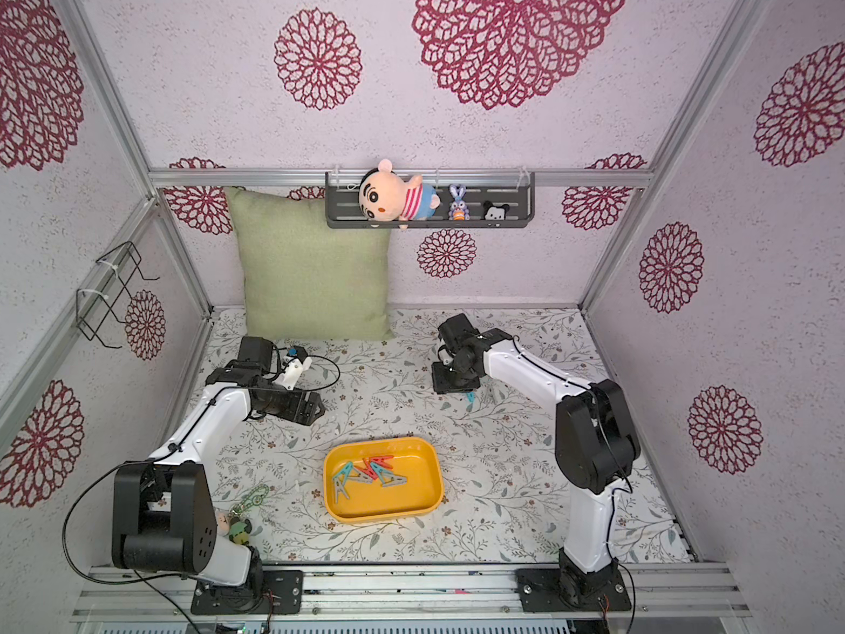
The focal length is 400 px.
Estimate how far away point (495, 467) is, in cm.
92.0
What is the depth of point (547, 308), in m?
1.262
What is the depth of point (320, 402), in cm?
82.7
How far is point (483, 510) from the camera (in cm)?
85.6
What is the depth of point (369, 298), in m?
1.046
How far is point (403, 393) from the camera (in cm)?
104.8
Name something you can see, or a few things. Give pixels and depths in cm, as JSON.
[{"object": "teal clothespin", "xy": [378, 470], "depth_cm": 90.1}, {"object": "green cushion pillow", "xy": [315, 266], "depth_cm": 99.7}, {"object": "grey clothespin", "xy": [338, 486], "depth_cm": 87.4}, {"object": "yellow plastic storage box", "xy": [391, 477], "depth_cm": 89.2}]
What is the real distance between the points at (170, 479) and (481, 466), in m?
0.672
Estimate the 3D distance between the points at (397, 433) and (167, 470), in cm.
58.9
